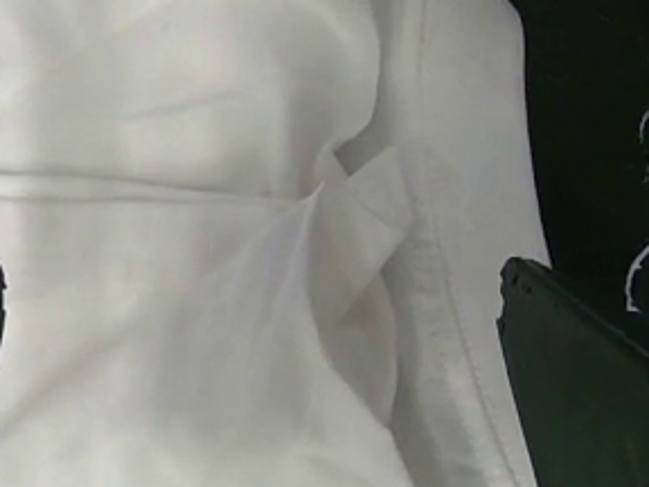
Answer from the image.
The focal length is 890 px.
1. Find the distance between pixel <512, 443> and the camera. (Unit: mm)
212 millimeters
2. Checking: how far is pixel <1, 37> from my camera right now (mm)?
212 millimeters
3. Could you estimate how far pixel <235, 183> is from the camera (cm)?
21.0 centimeters
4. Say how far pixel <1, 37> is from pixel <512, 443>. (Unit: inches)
6.2 inches
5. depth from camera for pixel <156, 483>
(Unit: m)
0.206 meters
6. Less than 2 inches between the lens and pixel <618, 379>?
Nope
